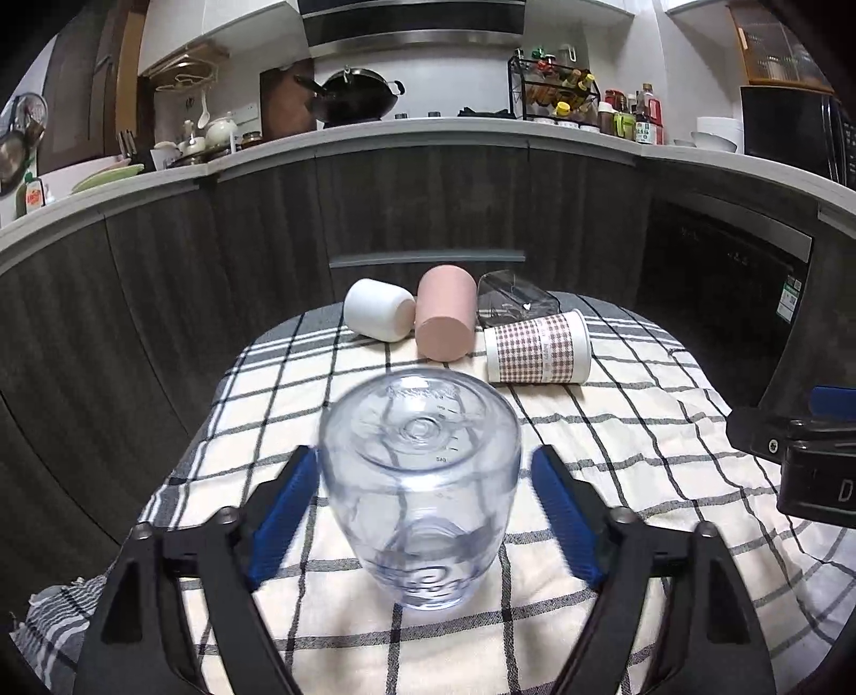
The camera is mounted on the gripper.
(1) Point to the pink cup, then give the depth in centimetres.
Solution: <446, 317>, 31 cm
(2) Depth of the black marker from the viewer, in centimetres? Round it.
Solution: not in this picture
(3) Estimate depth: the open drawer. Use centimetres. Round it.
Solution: not in this picture
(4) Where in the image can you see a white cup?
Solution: <376, 309>
